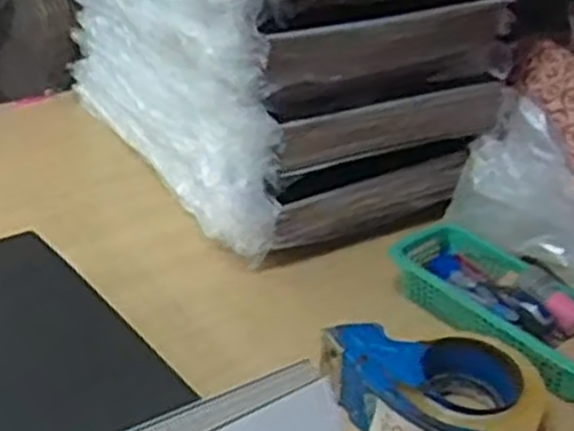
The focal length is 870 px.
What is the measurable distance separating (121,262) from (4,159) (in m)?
0.27

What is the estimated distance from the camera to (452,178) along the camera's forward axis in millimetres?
922

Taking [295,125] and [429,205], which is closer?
[295,125]

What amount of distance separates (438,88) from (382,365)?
0.35 m

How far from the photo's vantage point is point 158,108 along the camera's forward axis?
94.7 cm

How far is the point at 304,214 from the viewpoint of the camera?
84.5cm

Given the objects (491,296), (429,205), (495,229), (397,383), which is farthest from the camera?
(429,205)

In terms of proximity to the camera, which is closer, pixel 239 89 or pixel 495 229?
pixel 239 89

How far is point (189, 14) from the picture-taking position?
0.79 meters

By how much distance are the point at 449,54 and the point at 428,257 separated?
20.7cm

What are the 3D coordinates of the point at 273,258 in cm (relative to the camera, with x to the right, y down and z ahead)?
(-1.2, 4.3, 86.0)

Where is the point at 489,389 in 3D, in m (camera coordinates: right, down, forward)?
(0.161, 0.139, 0.672)

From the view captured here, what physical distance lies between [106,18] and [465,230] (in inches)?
18.81

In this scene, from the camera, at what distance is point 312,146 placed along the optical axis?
81.4cm

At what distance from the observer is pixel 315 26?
750 millimetres

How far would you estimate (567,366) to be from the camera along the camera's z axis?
2.231ft

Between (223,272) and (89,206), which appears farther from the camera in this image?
(89,206)

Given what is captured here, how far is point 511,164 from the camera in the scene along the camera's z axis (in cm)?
92.2

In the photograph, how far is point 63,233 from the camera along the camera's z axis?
3.115ft

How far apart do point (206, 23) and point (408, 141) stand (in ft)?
0.80

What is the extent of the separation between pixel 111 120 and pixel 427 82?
1.372 ft

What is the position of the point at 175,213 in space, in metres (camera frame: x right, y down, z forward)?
(-0.120, -0.002, 0.965)

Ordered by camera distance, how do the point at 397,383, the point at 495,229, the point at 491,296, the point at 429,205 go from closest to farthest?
the point at 397,383
the point at 491,296
the point at 495,229
the point at 429,205
